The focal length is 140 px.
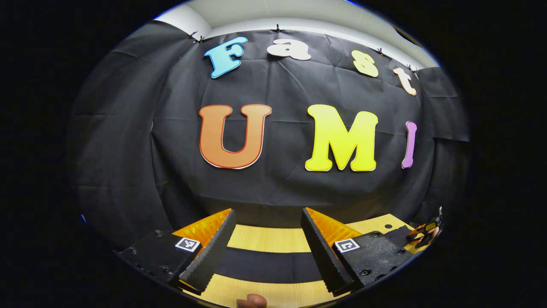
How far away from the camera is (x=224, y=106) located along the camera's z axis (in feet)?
1.579

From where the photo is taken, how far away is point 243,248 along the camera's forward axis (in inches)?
16.26

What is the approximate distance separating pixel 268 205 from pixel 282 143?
0.283 m

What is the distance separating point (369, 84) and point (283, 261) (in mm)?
922

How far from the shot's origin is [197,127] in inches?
19.47

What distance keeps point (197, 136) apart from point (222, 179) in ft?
0.742

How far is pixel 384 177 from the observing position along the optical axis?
486 mm

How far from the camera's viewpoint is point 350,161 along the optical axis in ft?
1.608

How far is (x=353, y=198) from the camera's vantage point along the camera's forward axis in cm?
50.3

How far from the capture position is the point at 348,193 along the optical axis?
1.646ft

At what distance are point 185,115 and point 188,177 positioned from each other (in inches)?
11.98

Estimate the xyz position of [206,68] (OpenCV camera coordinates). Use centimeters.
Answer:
(-32.0, -49.1, 46.3)

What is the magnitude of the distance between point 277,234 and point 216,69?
0.906m

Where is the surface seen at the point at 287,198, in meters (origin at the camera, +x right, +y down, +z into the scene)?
(0.059, 0.179, 0.514)

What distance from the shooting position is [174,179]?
0.493 metres

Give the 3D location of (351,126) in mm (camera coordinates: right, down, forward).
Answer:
(320, -143, 474)

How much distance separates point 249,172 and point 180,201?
0.395 m

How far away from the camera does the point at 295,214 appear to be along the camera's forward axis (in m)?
0.527
